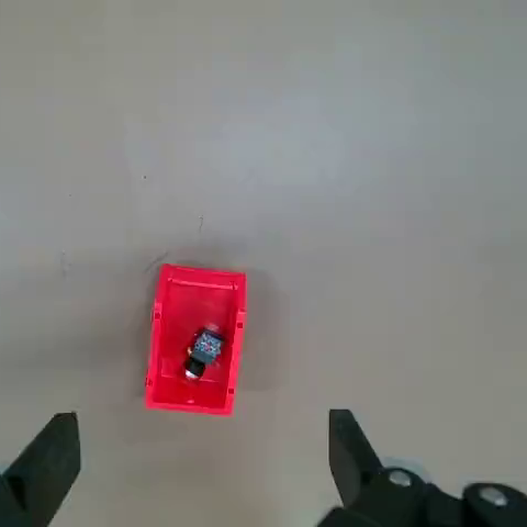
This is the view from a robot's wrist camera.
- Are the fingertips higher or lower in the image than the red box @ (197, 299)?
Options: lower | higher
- lower
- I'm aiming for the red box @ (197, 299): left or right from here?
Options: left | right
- left
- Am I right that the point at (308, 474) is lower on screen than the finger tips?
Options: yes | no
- yes
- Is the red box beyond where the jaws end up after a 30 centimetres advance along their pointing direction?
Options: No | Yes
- Yes
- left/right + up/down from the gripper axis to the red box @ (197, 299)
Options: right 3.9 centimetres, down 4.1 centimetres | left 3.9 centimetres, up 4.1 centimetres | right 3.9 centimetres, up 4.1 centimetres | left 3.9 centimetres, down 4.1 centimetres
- left 3.9 centimetres, down 4.1 centimetres
